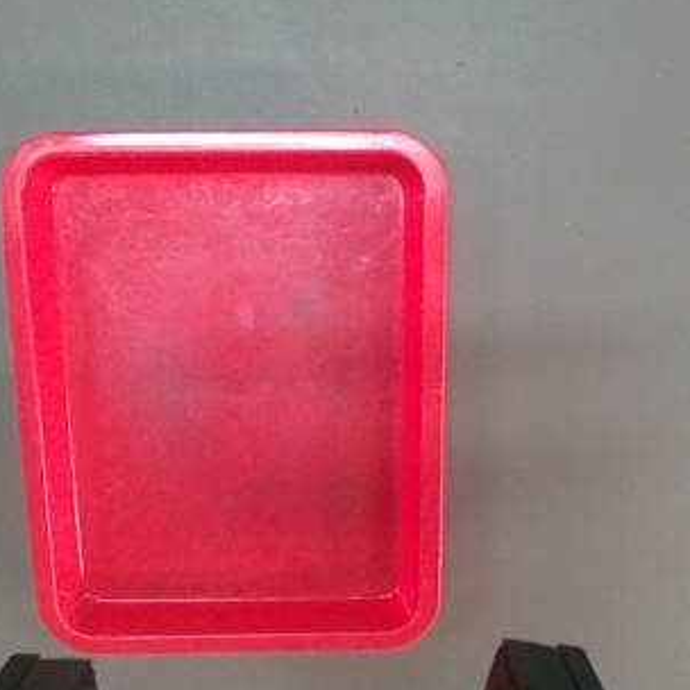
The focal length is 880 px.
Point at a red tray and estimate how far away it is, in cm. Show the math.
Pixel: (228, 293)
Endpoints: (224, 135), (224, 650)
Size in pixels = 650 - 135 = 515 px
Physical size ≈ 32.8 cm
Distance = focal length * physical size / size in pixels = 880 * 32.8 / 515 = 56.0 cm
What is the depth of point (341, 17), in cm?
52.4
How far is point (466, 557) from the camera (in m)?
0.600
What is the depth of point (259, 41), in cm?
52.7
